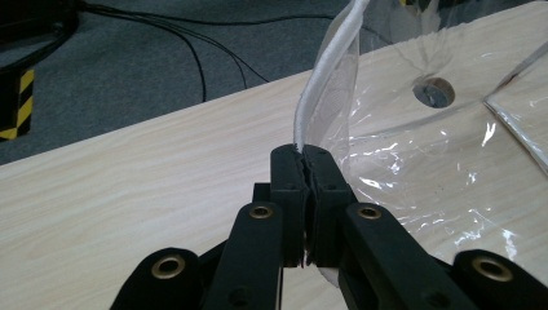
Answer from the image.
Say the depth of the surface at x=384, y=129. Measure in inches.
Approximately 12.5 inches
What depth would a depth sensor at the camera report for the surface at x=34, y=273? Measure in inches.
Approximately 10.3 inches
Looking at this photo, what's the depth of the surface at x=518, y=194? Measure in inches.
Approximately 11.1 inches
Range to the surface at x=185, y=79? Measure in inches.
Approximately 45.4 inches
